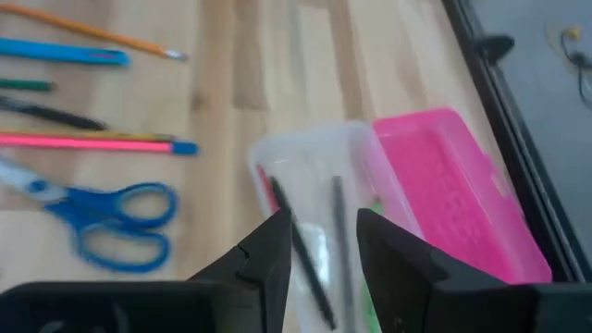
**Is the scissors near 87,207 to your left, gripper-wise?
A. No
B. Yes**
B.

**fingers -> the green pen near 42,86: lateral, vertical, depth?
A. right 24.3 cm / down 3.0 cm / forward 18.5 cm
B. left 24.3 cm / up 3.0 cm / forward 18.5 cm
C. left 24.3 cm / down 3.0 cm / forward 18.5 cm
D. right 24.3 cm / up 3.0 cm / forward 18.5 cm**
B.

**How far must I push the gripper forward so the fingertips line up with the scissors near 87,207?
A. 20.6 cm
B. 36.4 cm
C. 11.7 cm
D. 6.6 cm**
C.

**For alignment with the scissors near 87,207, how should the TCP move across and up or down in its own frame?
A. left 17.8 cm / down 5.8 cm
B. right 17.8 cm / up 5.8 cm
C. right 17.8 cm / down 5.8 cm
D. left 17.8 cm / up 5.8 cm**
A.

